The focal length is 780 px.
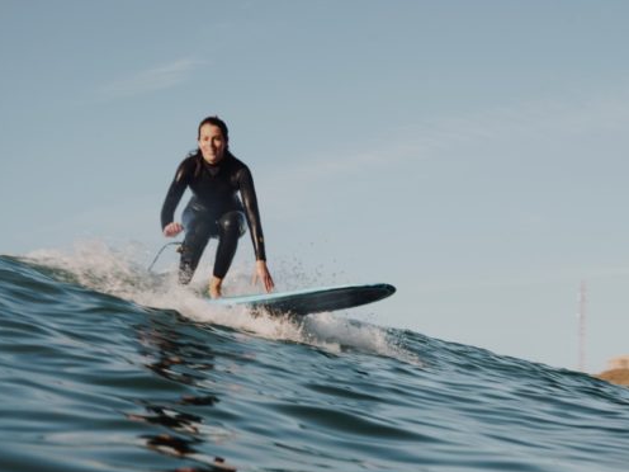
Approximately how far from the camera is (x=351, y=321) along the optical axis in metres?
10.5

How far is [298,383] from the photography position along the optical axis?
550 centimetres

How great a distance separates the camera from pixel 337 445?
3658 mm

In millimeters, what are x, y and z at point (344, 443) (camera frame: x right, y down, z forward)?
(143, 1002, 3759)

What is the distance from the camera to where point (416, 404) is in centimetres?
574

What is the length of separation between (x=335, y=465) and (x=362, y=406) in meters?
1.91

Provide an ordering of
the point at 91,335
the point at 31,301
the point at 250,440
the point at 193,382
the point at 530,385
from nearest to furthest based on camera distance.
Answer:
the point at 250,440, the point at 193,382, the point at 91,335, the point at 31,301, the point at 530,385

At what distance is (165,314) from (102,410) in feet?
14.2

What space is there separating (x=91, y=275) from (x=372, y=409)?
6092 mm

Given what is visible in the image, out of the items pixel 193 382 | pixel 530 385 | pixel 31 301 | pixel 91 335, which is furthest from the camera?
pixel 530 385

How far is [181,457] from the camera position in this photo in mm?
2746

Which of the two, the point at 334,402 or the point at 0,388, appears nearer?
the point at 0,388

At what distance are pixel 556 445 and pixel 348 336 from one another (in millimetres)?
4460

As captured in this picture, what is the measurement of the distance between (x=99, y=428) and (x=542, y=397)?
19.5 ft

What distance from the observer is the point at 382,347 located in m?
9.53

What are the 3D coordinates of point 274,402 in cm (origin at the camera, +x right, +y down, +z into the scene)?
(-24, 99, 459)

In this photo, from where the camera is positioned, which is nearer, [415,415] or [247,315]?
[415,415]

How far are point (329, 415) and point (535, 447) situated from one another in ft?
4.25

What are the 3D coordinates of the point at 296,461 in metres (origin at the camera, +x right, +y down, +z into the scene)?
(-0.07, 0.91, 3.13)

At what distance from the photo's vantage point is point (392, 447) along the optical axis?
391 cm

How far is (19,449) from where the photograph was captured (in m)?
2.54

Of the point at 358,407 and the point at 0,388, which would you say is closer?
the point at 0,388

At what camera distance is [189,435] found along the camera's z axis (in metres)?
3.19
